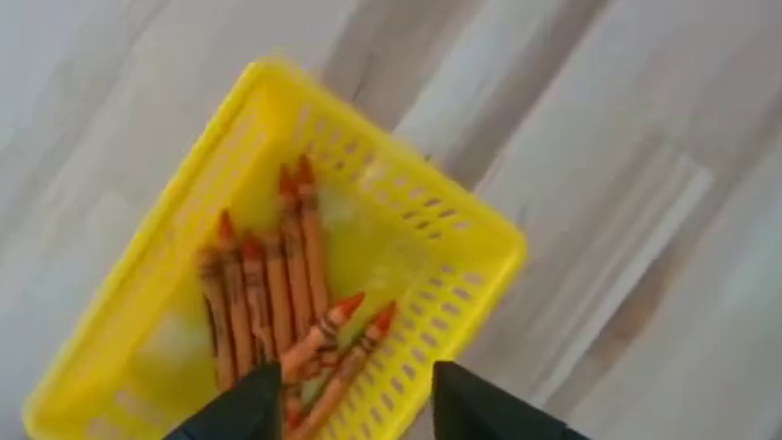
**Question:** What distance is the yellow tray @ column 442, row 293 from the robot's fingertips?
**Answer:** About 11.7 centimeters.

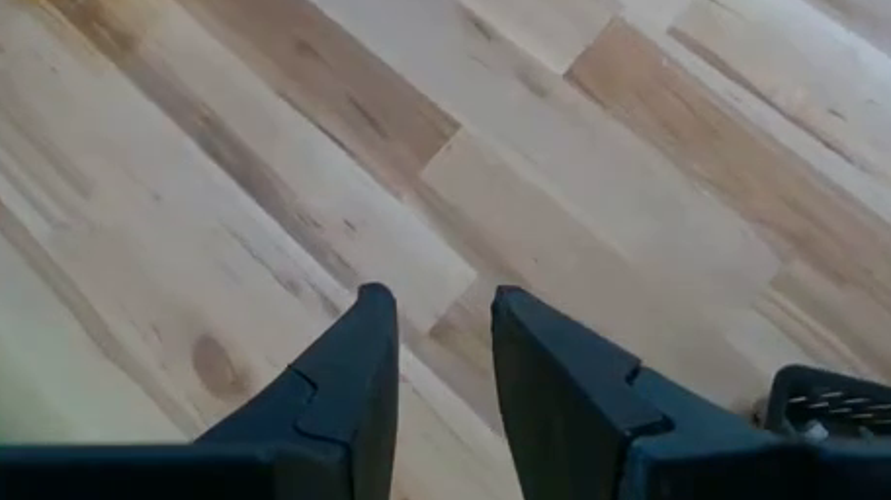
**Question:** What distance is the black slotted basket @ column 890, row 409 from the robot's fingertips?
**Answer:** About 17.1 centimeters.

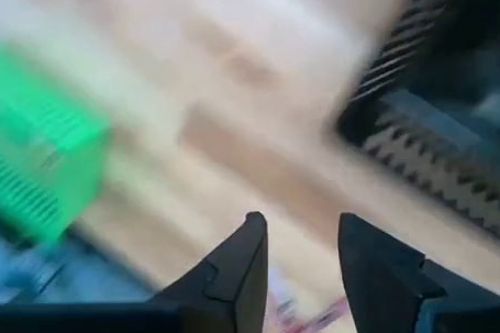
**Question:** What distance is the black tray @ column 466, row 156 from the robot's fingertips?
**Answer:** About 11.9 centimeters.

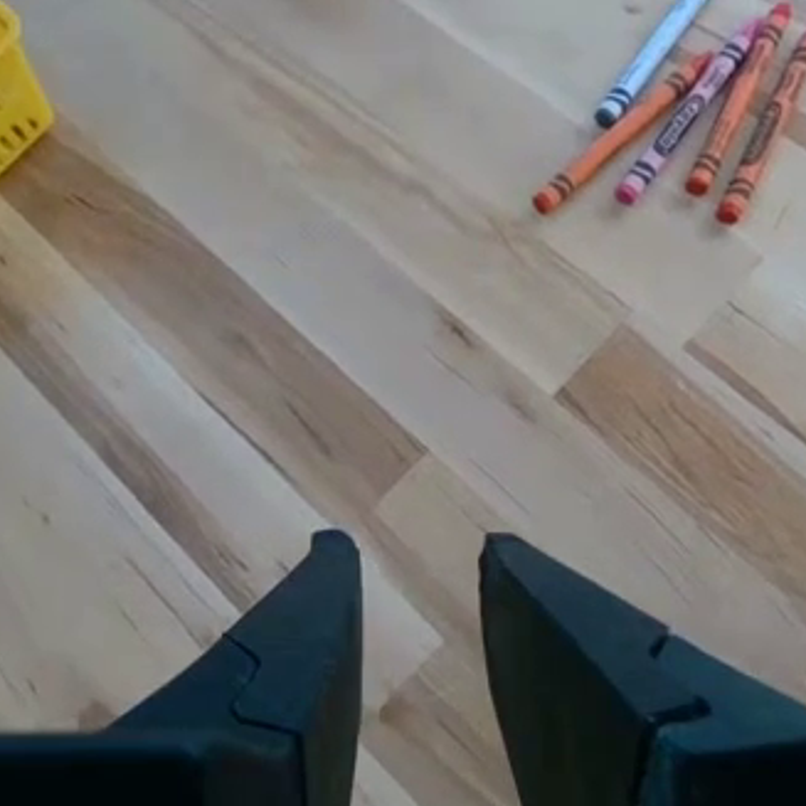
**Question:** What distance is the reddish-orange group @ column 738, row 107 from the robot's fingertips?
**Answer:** About 27.0 centimeters.

